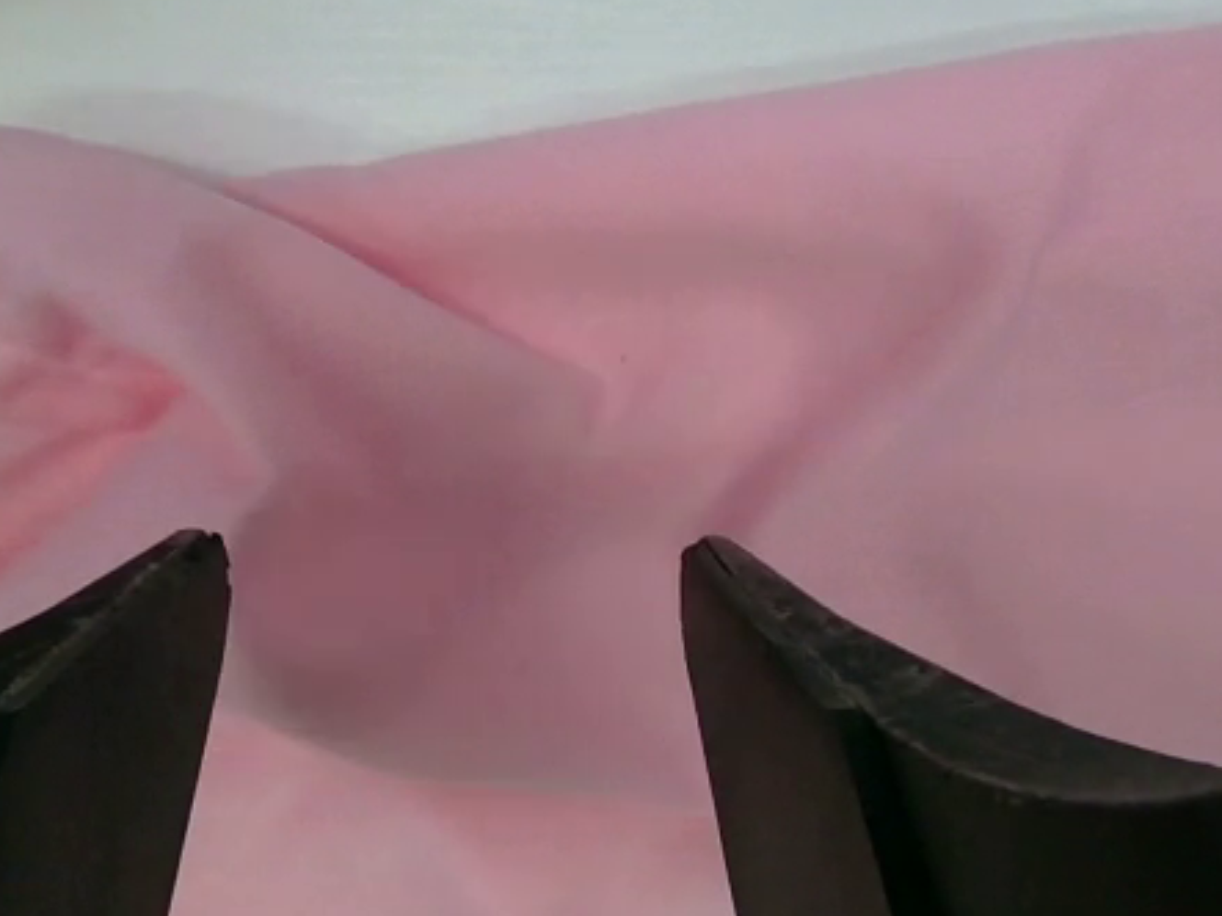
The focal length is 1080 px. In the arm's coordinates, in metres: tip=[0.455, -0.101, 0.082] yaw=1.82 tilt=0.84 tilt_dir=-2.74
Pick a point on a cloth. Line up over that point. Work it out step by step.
Cloth: at (994, 343)
Where the gripper would land: (512, 506)
Error right in the image ≈ 0.085 m
Error up in the image ≈ 0.028 m
Image right, in the arm's axes = (cos(yaw), sin(yaw)) = (cos(1.82), sin(1.82)) = (-0.247, 0.969)
Image up, in the arm's axes = (-sin(yaw), cos(yaw)) = (-0.969, -0.247)
Move = error right × image right + error up × image up = 0.085 × (-0.247, 0.969) + 0.028 × (-0.969, -0.247) = (-0.048, 0.075) m
Target = tip + move = (0.455, -0.101) + (-0.048, 0.075) = (0.407, -0.026) m
Length of the move = √((-0.048)² + 0.075²) = 0.089 m
Lined up already (within 0.02 m)? 0.089 ≥ 0.02, so no
